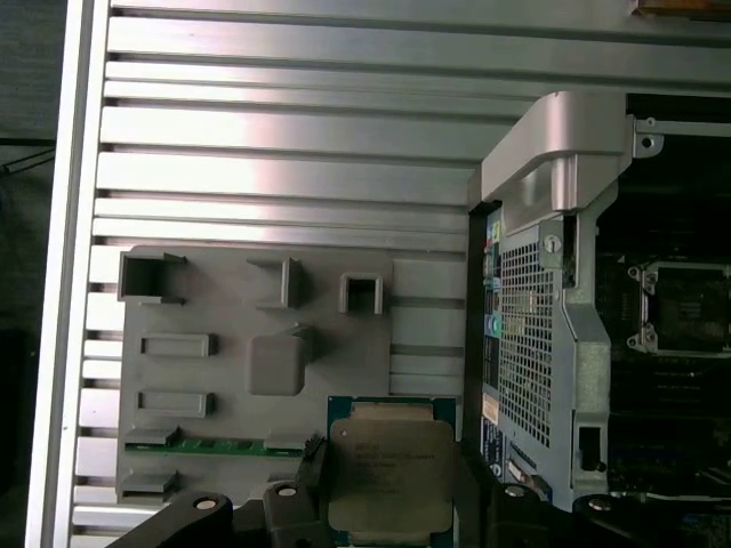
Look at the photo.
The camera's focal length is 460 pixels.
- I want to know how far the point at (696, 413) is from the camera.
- 353 mm
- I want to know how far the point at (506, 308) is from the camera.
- 310 mm
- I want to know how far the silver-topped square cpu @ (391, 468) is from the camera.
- 152 mm
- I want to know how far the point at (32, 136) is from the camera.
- 1235 mm
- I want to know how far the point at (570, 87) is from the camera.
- 389 mm
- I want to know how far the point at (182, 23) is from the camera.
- 389 mm
